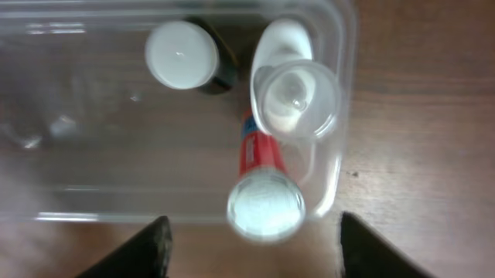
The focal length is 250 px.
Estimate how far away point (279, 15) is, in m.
0.210
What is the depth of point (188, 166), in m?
0.263
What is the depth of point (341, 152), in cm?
25.1
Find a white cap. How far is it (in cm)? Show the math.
Pixel: (181, 46)
Edge pixels: (145, 55), (218, 55)
Span in the image = 218 - 145 = 73 px
True span ~ 3.4 cm
Distance from the camera = focal length * true span / span in the image = 250 * 3.4 / 73 = 11.6 cm
